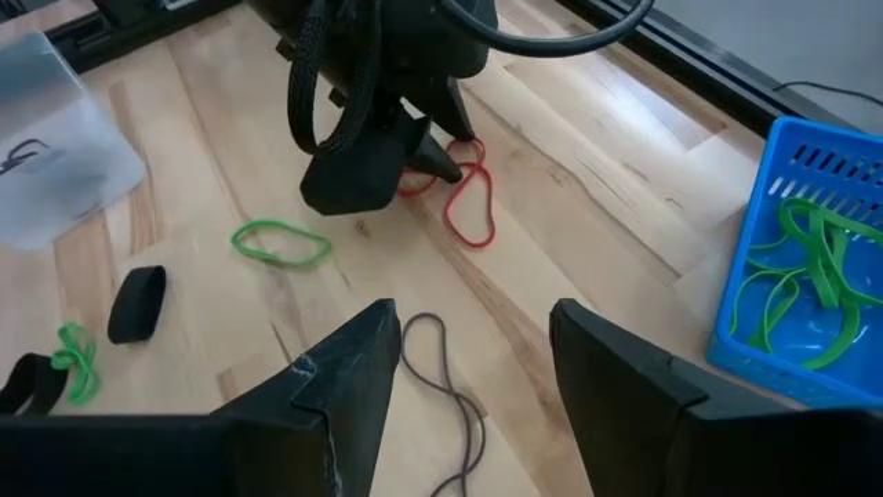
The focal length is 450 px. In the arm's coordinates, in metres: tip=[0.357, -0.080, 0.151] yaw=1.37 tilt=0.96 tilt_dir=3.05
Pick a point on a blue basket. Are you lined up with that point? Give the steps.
Blue basket: at (822, 159)
Spot straight below the gripper: (507, 441)
Offset right in the image ≈ 0.195 m
Offset up in the image ≈ 0.139 m
Image right, in the arm's axes = (cos(yaw), sin(yaw)) = (cos(1.37), sin(1.37)) = (0.199, 0.980)
Image up, in the arm's axes = (-sin(yaw), cos(yaw)) = (-0.980, 0.199)
Move = offset right * image right + offset up * image up = 0.195 * (0.199, 0.980) + 0.139 * (-0.980, 0.199) = (-0.097, 0.219) m
Goal = tip + move = (0.357, -0.080) + (-0.097, 0.219) = (0.260, 0.139) m
Length of the move = sqrt((-0.097)^2 + 0.219^2) = 0.240 m
Lined up (within 0.02 m)? 0.240 >= 0.02, so no
